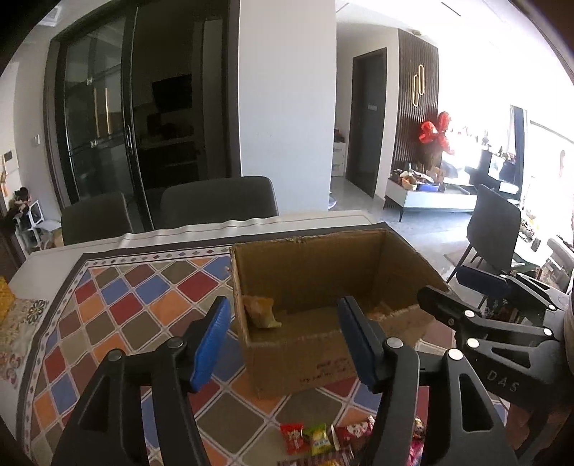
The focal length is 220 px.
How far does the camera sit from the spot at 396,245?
It's 293mm away.
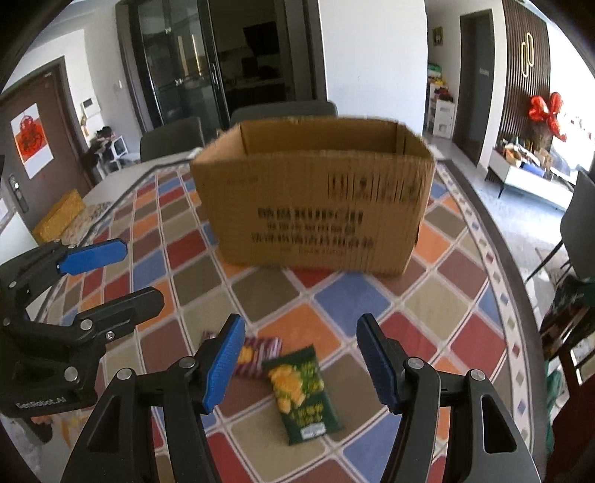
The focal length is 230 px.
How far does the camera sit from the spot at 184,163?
It's 626mm away.
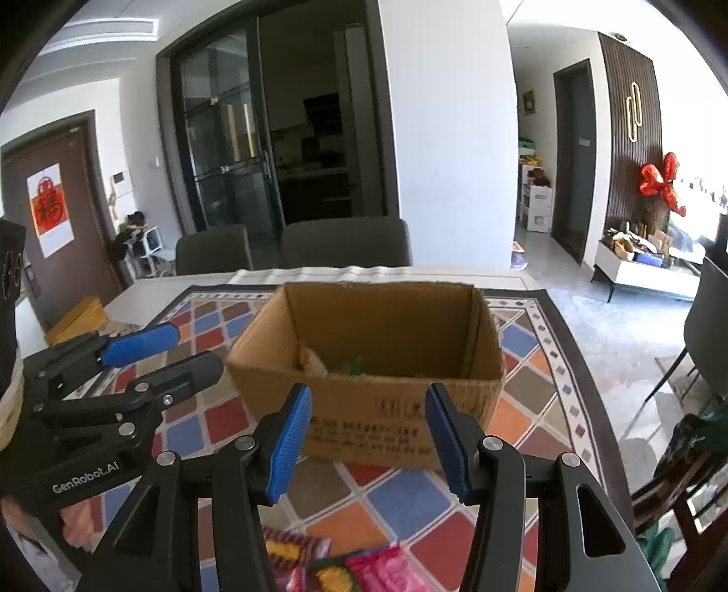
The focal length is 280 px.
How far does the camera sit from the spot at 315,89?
It's 2554mm away.
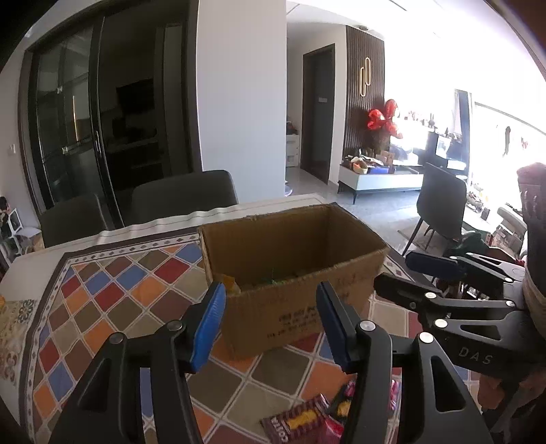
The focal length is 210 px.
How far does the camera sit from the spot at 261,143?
It's 1356mm away.
